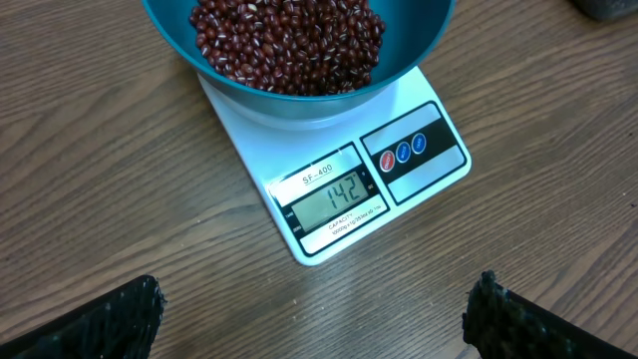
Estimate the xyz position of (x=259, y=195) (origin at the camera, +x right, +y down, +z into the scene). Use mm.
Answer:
(-45, 11, 237)

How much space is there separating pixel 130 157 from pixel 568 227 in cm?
34.3

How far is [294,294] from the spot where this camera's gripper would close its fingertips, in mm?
137

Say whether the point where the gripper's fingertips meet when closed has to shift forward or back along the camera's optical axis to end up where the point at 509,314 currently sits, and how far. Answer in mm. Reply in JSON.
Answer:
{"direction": "back", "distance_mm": 19}

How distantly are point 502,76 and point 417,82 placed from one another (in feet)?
0.318

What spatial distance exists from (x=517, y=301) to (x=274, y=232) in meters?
0.175

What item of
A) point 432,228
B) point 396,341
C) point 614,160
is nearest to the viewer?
point 396,341

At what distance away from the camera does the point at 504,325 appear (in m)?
0.079

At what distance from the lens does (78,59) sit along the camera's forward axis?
24.6cm

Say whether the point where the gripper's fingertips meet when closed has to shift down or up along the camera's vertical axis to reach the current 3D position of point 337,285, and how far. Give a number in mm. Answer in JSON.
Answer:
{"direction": "down", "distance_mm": 40}

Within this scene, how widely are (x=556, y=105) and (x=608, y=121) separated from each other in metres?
0.050

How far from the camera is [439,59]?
0.920 feet

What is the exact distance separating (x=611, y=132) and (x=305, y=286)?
0.298 meters

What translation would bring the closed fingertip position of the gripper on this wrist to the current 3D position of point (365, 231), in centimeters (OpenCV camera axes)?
(3.2, 0.2, 13.0)

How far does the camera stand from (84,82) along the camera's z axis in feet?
0.795

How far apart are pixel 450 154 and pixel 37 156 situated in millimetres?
298

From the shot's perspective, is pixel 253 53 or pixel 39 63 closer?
pixel 253 53

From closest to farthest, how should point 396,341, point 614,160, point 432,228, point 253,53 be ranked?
point 253,53, point 396,341, point 432,228, point 614,160

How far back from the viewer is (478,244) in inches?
9.72

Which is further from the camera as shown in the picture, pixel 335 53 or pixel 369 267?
pixel 369 267

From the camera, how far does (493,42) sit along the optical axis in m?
0.291

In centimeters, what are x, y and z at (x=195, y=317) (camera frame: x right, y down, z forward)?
(-8.3, 9.1, 21.4)

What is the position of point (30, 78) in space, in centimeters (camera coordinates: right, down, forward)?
(-21.6, -7.6, 23.9)

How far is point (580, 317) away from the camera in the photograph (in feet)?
0.796

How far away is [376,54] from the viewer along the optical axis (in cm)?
22.2

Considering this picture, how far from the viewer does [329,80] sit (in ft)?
0.683
